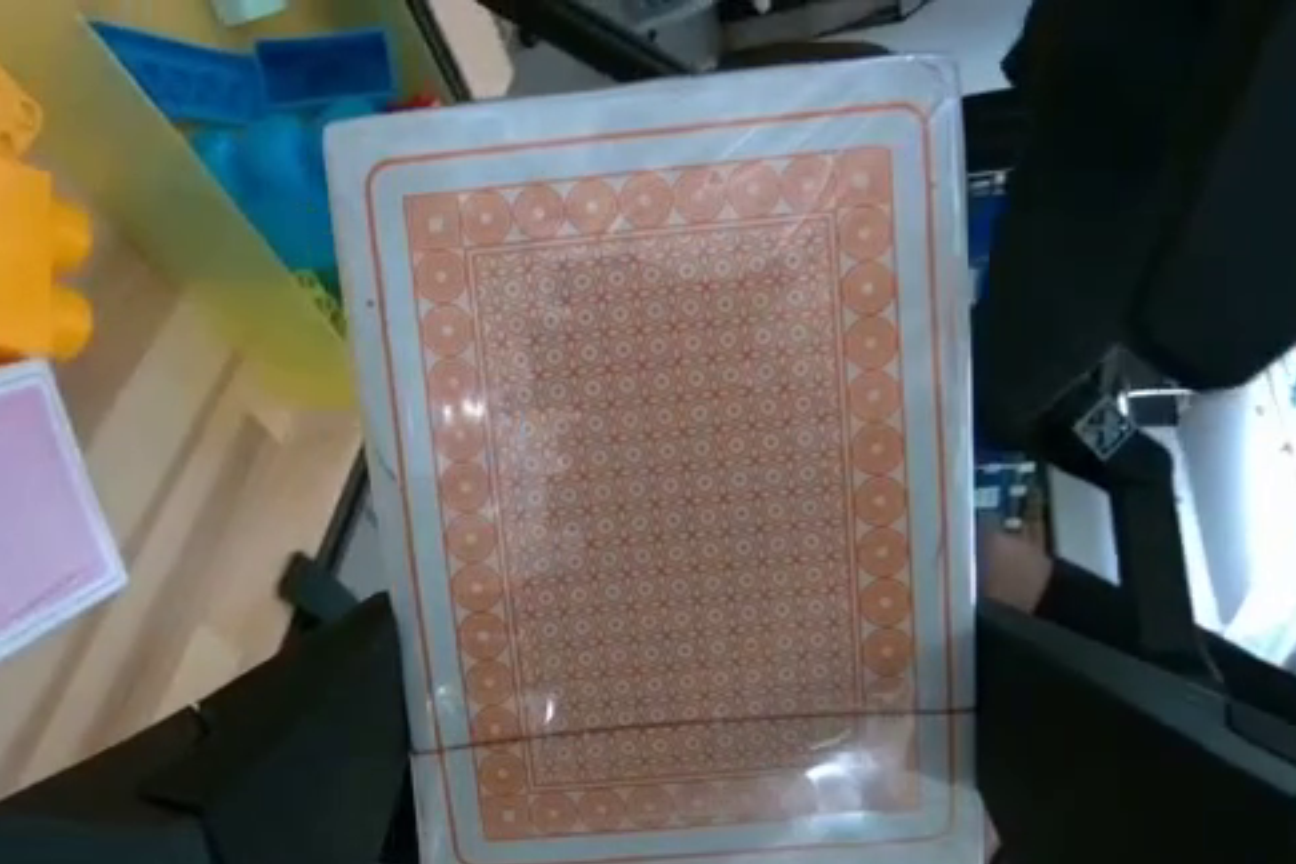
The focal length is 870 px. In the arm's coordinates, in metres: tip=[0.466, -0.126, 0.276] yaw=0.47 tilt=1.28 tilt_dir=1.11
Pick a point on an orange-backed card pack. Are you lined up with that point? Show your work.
Orange-backed card pack: pixel (673, 454)
Going straight down, the gripper lands: left of the picture
Gap right in the picture ≈ -0.021 m (as if seen from straight overhead; perspective puts the point's pixel right of the landing spot)
Gap up in the picture ≈ 0.018 m
Picture right, in the arm's axes = (cos(yaw), sin(yaw)) = (cos(0.47), sin(0.47)) = (0.892, 0.453)
Picture up, in the arm's axes = (-sin(yaw), cos(yaw)) = (-0.453, 0.892)
Move = gap right · picture right + gap up · picture up = -0.021 · (0.892, 0.453) + 0.018 · (-0.453, 0.892) = (-0.027, 0.007) m
Goal = tip + move = (0.466, -0.126) + (-0.027, 0.007) = (0.439, -0.119) m
Distance to move = √((-0.027)² + 0.007²) = 0.028 m
Lined up (within 0.02 m)? 0.028 ≥ 0.02, so no
